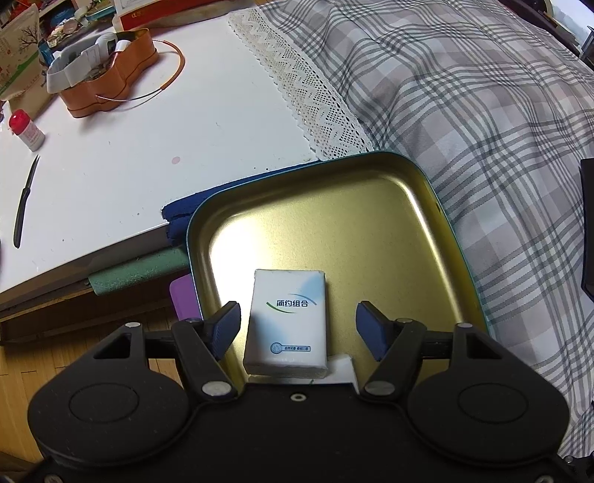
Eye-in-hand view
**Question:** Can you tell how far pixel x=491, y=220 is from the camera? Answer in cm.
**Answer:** The depth is 18.4 centimeters.

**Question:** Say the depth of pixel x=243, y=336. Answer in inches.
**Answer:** About 7.9 inches from the camera.

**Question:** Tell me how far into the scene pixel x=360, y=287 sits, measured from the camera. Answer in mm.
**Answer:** 215 millimeters or so.

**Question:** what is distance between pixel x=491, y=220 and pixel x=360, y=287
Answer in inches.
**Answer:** My estimate is 4.8 inches.

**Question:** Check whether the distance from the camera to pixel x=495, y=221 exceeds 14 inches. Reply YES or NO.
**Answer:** NO

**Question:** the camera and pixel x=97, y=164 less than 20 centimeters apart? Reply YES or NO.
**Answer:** NO

